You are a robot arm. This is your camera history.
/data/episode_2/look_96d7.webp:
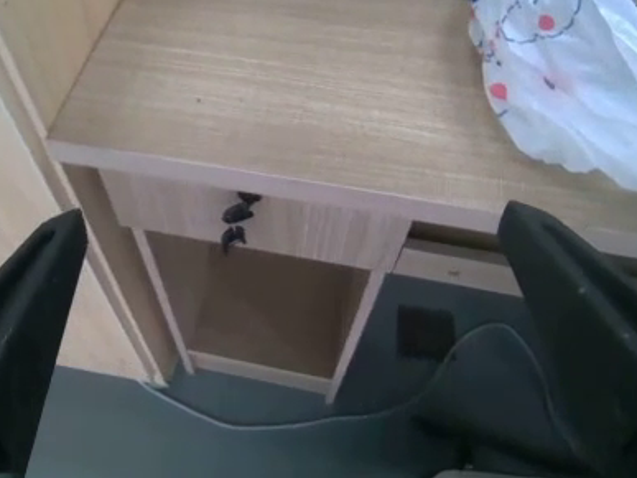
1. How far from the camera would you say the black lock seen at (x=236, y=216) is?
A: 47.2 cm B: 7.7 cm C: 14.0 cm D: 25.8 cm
A
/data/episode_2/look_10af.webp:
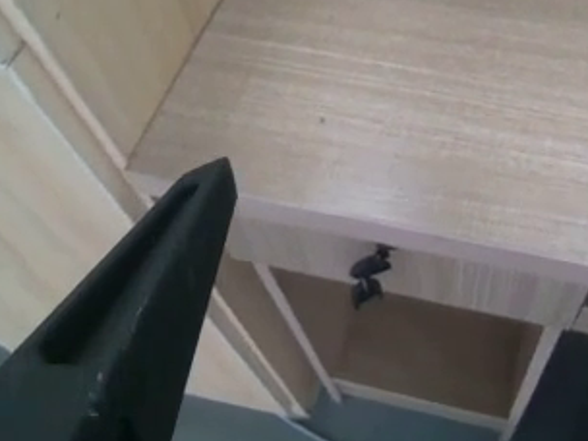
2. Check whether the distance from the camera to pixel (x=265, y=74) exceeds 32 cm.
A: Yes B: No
A
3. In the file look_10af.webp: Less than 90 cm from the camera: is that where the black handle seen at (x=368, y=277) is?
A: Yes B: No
A
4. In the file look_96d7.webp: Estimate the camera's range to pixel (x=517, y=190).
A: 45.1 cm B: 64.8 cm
A
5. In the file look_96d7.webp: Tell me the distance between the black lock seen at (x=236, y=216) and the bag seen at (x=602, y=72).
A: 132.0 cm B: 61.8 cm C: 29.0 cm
C
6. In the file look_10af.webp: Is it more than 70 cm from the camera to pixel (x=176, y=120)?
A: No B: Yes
A
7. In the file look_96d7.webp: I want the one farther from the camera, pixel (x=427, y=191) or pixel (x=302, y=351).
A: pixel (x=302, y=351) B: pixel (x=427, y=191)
A
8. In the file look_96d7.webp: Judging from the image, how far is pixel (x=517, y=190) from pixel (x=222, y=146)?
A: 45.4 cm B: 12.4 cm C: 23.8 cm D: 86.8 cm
C
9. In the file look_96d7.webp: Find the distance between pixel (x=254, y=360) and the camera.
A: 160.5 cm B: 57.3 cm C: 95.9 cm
C
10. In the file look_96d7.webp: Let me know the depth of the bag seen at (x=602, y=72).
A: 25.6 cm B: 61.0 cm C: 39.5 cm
C
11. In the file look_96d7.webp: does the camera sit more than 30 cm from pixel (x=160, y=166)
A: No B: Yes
B
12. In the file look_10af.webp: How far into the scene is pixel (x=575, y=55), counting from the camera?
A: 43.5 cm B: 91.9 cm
A
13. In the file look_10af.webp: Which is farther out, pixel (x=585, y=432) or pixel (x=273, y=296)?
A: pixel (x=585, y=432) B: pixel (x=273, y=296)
A
